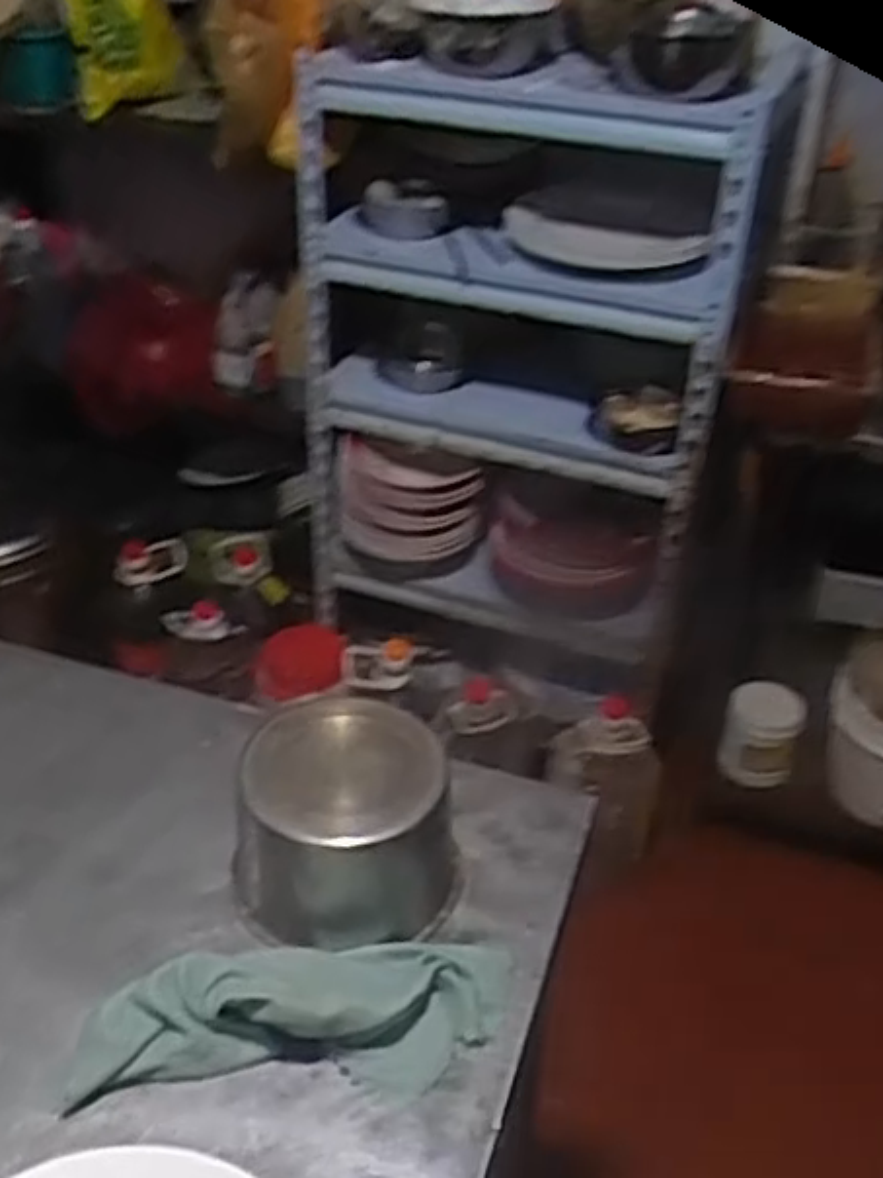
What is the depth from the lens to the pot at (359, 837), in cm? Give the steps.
Edge pixels: (345, 696), (345, 948)
True size across the line of sight ≈ 18.9 cm
Size in the image = 948 − 696 = 252 px
Focal length ≈ 1140 px
Distance from the camera = focal length × true size ÷ size in the image = 1140 × 18.9 ÷ 252 = 85.5 cm
